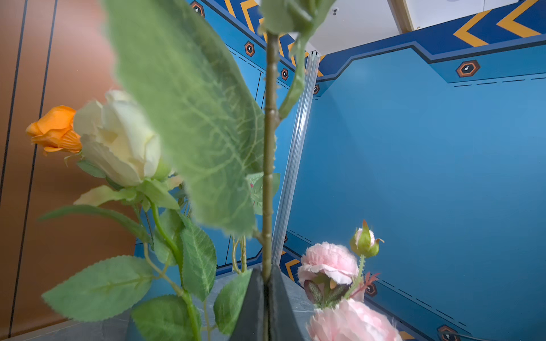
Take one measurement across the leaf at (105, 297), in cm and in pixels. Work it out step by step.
Physical size ~ 3.5 cm
Edge pixels: (88, 267), (115, 315)
Apparent size = sqrt((115 - 88)**2 + (315 - 267)**2) = 55 px
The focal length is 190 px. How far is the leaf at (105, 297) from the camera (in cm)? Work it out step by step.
Depth = focal length * physical size / apparent size = 190 * 3.5 / 55 = 12.1 cm
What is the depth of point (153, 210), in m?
0.138
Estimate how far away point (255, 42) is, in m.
0.694
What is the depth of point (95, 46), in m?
0.420
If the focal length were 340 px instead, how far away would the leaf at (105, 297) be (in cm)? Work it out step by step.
Depth = focal length * physical size / apparent size = 340 * 3.5 / 55 = 21.6 cm
